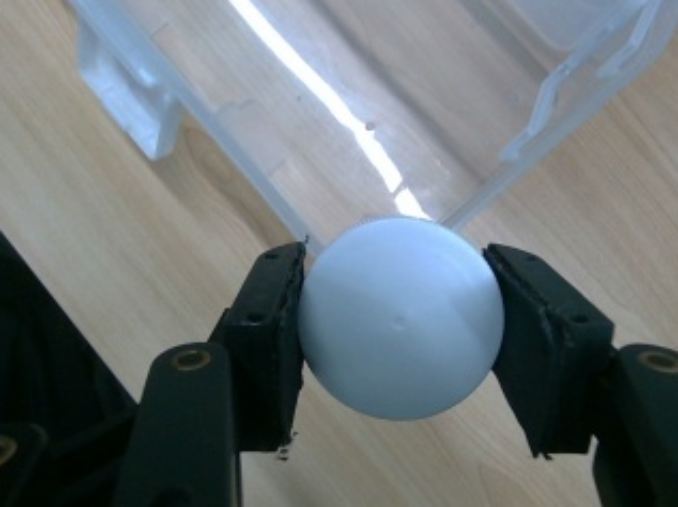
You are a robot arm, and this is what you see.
Query: nearer the camera? the box seen at 383,90 or the white ball seen at 401,317
Reply in plain English.
Result: Weighing the box seen at 383,90 against the white ball seen at 401,317 for camera distance, the nearer is the white ball.
Query: I want to know how far the white ball seen at 401,317 is from the counter seen at 672,208. Round it. Reply in plain English.
Result: Measured in 3D, the distance from the white ball seen at 401,317 to the counter seen at 672,208 is 11 inches.
Query: How far is the counter seen at 672,208 from where the picture was taken? Round it. Reply in plain English.
Result: The counter seen at 672,208 lies at roughly 11 inches from the camera.
Query: is the white ball seen at 401,317 over 0.66 inches wide
True or false?
Result: True.
